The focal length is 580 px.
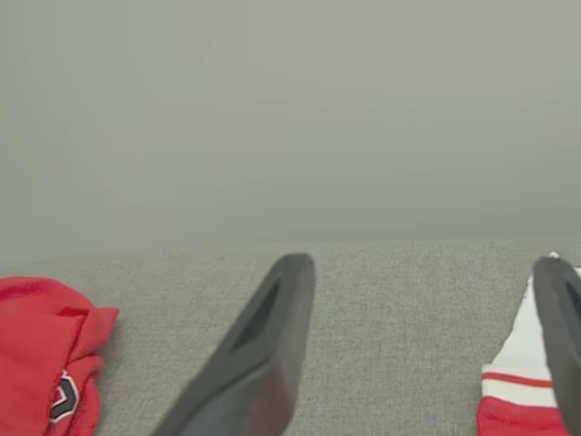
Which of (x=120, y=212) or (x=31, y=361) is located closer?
(x=31, y=361)

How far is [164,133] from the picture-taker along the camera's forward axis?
72.2 centimetres

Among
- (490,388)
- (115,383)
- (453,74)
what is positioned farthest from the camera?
(453,74)

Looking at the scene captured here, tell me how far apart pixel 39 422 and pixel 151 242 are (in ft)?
1.77

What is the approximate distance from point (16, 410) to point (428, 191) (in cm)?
50.5

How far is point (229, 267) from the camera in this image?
40.3 cm

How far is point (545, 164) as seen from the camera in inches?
24.56

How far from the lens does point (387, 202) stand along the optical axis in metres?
0.70

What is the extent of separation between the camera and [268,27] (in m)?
0.63

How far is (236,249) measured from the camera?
1.417 ft

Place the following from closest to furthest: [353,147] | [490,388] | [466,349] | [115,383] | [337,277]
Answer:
[490,388], [466,349], [115,383], [337,277], [353,147]

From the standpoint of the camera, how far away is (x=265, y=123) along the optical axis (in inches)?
27.03

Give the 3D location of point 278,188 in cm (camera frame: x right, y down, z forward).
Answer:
(-1.2, -3.5, 72.1)

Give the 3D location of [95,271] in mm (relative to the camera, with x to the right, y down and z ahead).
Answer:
(-128, 37, 431)

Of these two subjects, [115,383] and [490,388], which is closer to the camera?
[490,388]

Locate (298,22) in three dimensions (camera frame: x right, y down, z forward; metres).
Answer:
(0.010, -0.204, 0.623)

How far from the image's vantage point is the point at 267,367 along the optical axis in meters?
0.08

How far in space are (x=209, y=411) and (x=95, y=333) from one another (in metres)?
0.25

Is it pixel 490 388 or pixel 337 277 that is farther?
pixel 337 277

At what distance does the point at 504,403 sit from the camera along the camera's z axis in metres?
0.22

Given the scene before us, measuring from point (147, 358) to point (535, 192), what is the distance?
49.2cm

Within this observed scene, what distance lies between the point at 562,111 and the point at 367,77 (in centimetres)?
22.0

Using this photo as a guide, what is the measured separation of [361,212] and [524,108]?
232mm
